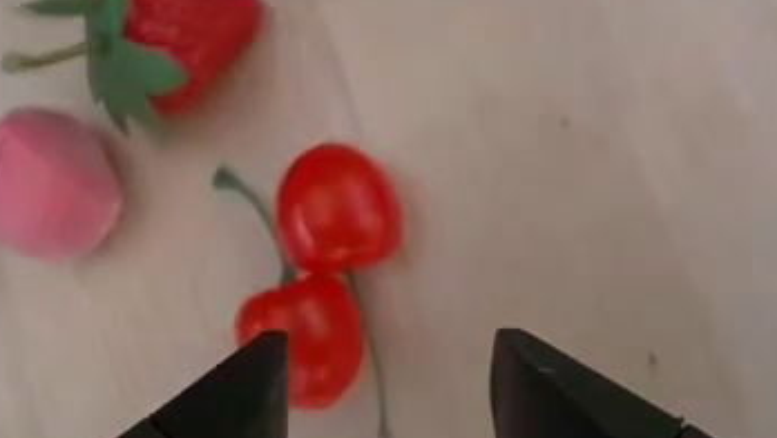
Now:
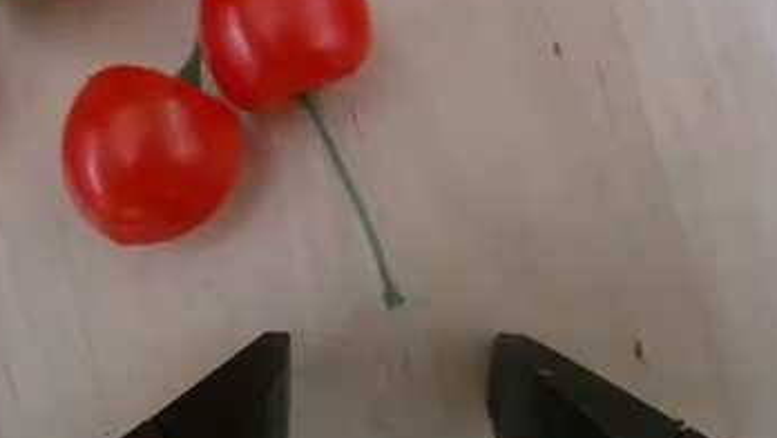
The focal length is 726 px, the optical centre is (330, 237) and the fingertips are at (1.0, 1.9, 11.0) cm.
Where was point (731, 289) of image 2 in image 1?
[725, 302]
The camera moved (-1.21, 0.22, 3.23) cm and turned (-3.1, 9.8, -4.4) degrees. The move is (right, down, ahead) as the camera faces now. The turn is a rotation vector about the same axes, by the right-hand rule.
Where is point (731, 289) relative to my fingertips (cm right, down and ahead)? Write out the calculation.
Same point in image 1: (725, 302)
Lens distortion: small
Corrected for the turn = (725, 302) rotated by (3.1, -9.8, 4.4) degrees = (571, 283)
Shift in x = 571 - 731 = -160 px
Pixels from centre = 571 - 330 = 241 px
Depth = (focal length * move right - pixels from centre * move ahead) / shift = (726 * (-1.21) - 241 * 3.23) / (-160) = (-878.46 - 778.43) / (-160) = -1656.89 / (-160) = 10.4 cm
Right of the camera = (x - centre x) * depth / focal length = (731 - 330) * 10.4 / 726 = 5.7 cm
Down from the camera = (y - centre y) * depth / focal length = (289 - 237) * 10.4 / 726 = 0.7 cm
From the fingertips = (right, down, depth) - fingertips = (5.7, 0.7, 10.4) - (1.0, 1.9, 11.0) = (4.7, -1.2, -0.6) cm
Between the fingers? maybe
